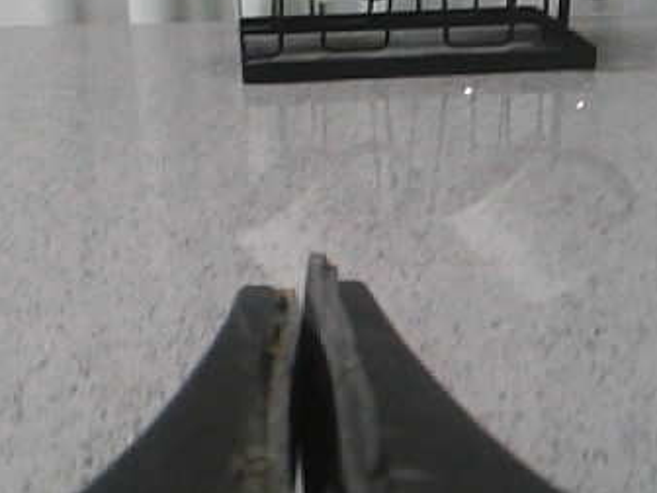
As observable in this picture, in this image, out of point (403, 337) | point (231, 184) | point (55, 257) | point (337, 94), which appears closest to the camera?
point (403, 337)

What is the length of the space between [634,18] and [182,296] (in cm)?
52.4

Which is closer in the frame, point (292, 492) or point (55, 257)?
point (292, 492)

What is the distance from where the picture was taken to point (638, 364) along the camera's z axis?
0.32 metres

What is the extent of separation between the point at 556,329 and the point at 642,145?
195 millimetres

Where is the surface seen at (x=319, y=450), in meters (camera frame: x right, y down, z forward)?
(-0.001, 0.021, 0.101)

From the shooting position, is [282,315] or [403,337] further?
[403,337]

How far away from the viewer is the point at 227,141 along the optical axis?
0.51 m

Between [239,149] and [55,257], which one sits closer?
[55,257]

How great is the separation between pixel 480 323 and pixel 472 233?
71 mm

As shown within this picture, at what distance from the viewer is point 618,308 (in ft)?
1.14

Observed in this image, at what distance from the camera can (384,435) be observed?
8.4 cm

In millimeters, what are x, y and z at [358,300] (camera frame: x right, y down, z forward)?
(4, 6, 117)

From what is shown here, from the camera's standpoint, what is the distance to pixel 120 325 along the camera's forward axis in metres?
0.34

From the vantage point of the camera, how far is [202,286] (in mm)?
364

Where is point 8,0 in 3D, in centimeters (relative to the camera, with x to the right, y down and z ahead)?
(-25.9, -19.8, 75.3)

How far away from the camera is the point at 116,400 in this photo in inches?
11.88

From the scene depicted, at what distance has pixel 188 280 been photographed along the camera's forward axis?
369mm

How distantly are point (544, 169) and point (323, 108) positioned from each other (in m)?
0.15

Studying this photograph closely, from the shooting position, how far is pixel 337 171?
18.36 inches

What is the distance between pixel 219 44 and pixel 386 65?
0.512 ft

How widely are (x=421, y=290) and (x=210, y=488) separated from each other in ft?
0.95

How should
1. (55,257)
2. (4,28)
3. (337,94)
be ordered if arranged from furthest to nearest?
(4,28)
(337,94)
(55,257)
